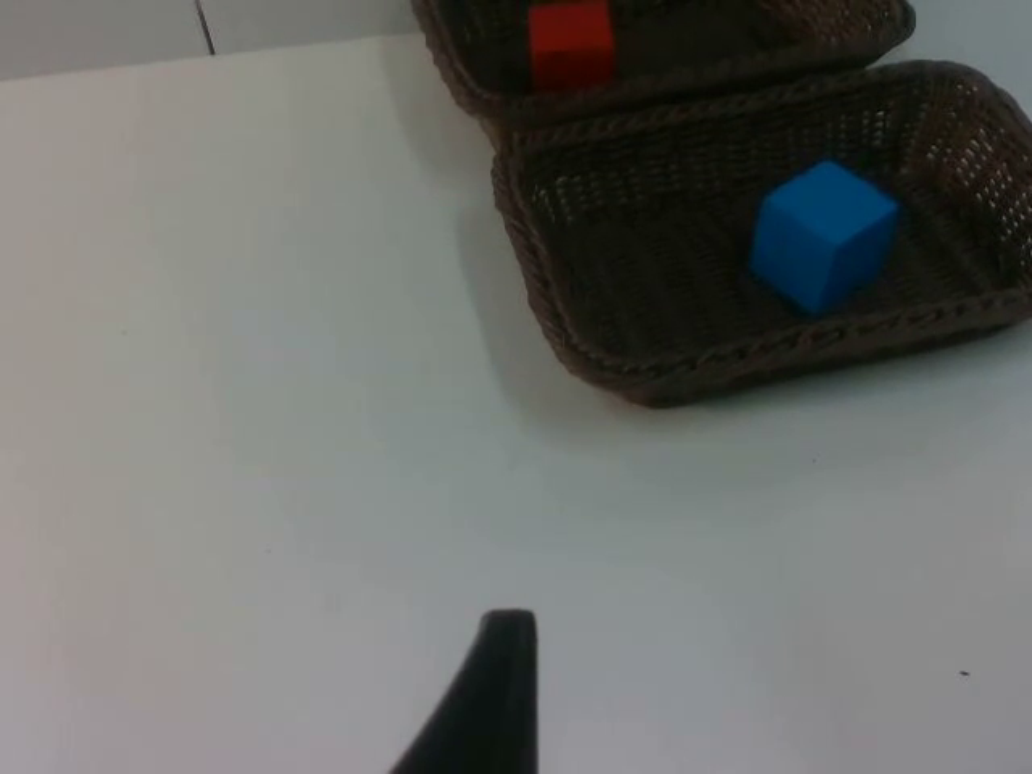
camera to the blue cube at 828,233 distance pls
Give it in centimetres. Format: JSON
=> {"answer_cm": 49.4}
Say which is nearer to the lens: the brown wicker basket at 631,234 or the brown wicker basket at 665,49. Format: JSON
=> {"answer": "brown wicker basket at 631,234"}
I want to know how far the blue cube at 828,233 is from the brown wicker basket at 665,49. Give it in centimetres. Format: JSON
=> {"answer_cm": 26.2}
